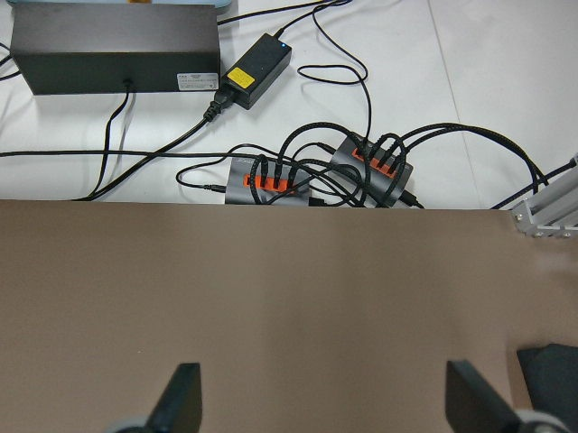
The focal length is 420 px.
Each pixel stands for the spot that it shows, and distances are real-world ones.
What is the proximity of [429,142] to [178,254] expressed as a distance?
35.0 cm

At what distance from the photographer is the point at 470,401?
0.416ft

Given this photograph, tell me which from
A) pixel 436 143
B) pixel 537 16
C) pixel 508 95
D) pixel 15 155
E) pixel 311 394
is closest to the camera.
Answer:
pixel 311 394

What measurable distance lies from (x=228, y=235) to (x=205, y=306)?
0.213 feet

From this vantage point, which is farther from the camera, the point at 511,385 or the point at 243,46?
the point at 243,46

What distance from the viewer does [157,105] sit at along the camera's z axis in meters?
0.496

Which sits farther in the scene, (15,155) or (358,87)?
(358,87)

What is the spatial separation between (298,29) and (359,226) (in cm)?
33.6

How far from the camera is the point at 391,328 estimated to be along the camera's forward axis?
0.359 m

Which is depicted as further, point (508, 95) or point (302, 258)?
point (508, 95)

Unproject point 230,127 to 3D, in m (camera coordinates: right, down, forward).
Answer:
(-0.070, -0.108, 0.501)

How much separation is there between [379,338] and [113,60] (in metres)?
0.392

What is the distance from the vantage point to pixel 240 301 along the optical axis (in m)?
0.352

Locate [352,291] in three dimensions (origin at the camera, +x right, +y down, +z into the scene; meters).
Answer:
(0.055, 0.064, 0.369)

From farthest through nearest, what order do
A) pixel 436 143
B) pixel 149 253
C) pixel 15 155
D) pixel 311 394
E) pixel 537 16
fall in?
1. pixel 537 16
2. pixel 436 143
3. pixel 15 155
4. pixel 149 253
5. pixel 311 394

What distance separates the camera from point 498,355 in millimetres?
363

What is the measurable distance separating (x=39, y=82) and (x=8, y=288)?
25.0 centimetres

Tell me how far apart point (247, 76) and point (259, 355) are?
1.069 ft

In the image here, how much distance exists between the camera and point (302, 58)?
564 mm

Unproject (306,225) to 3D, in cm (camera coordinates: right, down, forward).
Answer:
(1.6, 0.7, 38.8)

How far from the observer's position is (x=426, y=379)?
34.4 centimetres

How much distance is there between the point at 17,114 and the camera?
1.530ft

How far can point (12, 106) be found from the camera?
1.539 ft
